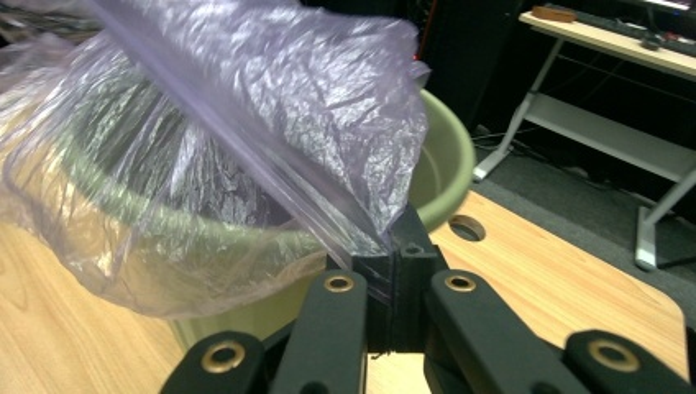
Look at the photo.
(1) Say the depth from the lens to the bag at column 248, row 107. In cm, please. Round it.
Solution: The camera is 13 cm from the bag at column 248, row 107.
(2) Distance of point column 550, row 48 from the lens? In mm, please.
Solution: It's about 1666 mm away.
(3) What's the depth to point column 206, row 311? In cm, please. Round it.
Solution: The camera is 12 cm from point column 206, row 311.
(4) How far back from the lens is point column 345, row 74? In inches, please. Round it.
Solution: Roughly 6 in from the viewpoint.
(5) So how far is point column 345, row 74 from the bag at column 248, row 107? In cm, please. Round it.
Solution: Straight line: 5 cm.
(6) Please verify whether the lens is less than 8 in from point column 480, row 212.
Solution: No
